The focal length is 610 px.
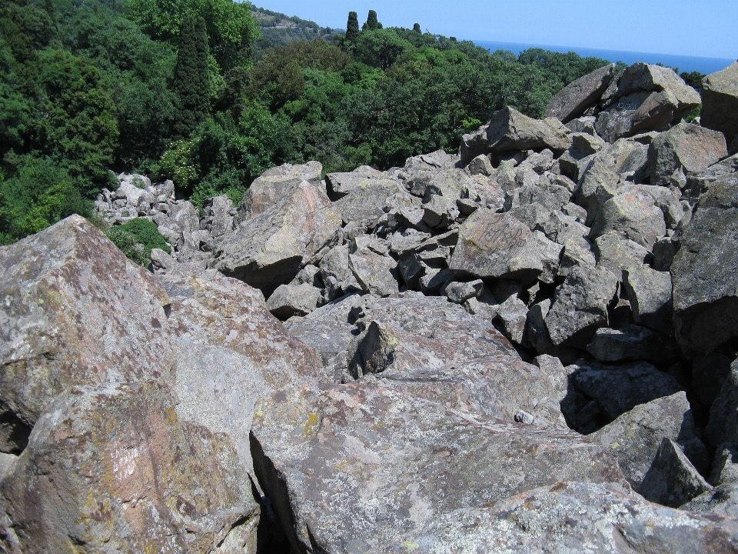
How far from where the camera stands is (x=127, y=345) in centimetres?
396

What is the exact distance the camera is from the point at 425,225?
927 cm

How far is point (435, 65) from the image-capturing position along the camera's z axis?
42.5m

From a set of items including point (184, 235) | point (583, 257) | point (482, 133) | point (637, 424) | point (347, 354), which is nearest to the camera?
point (637, 424)

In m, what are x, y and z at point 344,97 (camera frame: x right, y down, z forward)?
(-1.33, -9.55, 32.69)

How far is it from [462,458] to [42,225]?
24.9 m

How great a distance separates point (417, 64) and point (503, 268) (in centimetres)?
3336

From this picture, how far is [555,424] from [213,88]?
1355 inches

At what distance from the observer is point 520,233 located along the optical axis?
23.5 feet

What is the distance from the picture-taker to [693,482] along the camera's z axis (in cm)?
334

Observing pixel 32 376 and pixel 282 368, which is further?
pixel 282 368

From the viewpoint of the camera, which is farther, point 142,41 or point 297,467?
point 142,41

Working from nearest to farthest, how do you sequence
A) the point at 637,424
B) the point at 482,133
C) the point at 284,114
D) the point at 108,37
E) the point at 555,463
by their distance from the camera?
1. the point at 555,463
2. the point at 637,424
3. the point at 482,133
4. the point at 284,114
5. the point at 108,37

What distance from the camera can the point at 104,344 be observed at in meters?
3.80

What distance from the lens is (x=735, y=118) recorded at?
10.1 metres

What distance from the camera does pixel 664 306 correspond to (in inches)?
223

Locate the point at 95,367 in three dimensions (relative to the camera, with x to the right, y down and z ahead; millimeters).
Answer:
(-1618, 535, 3639)

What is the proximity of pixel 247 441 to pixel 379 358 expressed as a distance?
134 cm

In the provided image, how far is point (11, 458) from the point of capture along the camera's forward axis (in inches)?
133

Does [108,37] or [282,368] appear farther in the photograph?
[108,37]

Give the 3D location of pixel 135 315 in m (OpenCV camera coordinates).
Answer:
(-1.60, 0.27, 4.21)

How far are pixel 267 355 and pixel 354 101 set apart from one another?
27007 mm

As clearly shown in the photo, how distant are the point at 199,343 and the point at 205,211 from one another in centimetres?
1890
